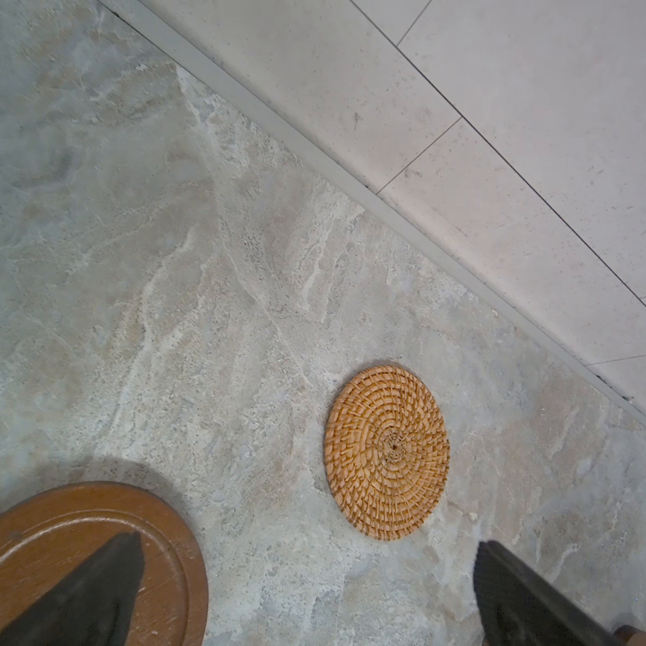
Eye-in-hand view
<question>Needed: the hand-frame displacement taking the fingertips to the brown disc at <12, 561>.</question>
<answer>Left 4.7in / down 2.0in / forward 1.3in</answer>
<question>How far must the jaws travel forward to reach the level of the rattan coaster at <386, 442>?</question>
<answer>5.2in</answer>
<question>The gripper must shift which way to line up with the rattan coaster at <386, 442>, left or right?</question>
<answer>Right</answer>
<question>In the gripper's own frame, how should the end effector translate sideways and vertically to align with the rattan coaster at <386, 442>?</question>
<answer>Right 2.2in / down 3.2in</answer>
